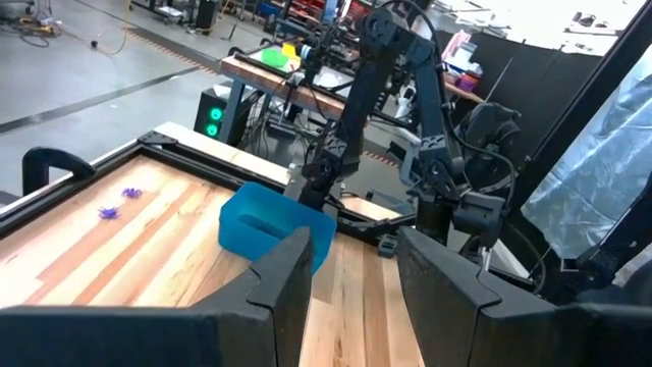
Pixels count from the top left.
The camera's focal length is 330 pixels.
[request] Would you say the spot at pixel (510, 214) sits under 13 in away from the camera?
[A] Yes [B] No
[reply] [B] No
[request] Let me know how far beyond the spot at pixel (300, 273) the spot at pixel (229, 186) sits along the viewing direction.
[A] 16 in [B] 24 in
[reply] [B] 24 in
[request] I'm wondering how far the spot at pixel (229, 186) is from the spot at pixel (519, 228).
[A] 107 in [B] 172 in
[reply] [A] 107 in
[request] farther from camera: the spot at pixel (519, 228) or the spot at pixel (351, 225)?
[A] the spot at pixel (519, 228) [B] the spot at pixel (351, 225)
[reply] [A] the spot at pixel (519, 228)
